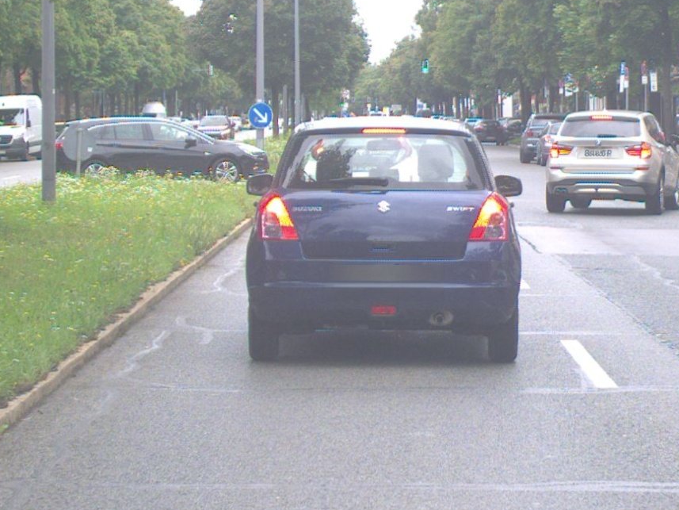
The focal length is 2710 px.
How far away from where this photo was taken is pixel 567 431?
1312 cm

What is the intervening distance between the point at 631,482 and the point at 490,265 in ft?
15.2

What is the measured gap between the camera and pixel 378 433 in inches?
518

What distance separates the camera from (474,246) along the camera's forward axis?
626 inches

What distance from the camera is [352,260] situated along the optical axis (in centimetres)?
1589

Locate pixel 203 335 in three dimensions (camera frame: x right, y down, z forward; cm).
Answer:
(-95, 55, 1889)

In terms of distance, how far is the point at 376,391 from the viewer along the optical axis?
15.2 metres

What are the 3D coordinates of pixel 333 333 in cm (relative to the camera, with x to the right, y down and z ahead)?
(-4, 47, 1655)

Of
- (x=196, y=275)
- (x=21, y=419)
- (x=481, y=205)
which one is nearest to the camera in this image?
(x=21, y=419)

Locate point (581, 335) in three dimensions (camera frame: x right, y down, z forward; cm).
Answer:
(171, 56, 1921)

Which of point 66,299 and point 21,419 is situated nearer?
point 21,419

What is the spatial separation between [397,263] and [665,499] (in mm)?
4936

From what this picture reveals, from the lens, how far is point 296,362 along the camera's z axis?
1623 cm

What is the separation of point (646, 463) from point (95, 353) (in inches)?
188

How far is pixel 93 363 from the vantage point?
51.9 ft

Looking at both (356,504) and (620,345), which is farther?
(620,345)

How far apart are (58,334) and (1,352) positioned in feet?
3.34

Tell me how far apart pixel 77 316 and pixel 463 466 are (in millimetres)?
5633

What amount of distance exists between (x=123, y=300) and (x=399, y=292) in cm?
371

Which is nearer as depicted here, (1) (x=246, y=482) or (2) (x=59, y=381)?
(1) (x=246, y=482)

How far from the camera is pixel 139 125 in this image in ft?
186

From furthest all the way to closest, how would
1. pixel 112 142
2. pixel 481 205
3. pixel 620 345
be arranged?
pixel 112 142, pixel 620 345, pixel 481 205

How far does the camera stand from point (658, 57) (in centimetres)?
7716
